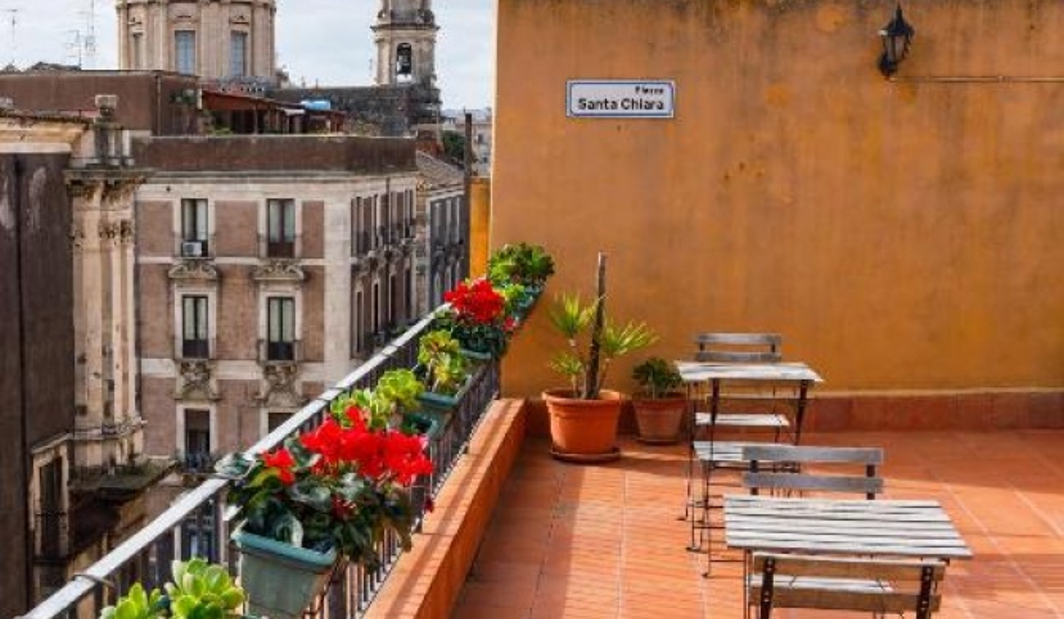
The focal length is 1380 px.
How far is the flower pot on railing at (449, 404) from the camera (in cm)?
524.6
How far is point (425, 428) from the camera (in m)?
4.967
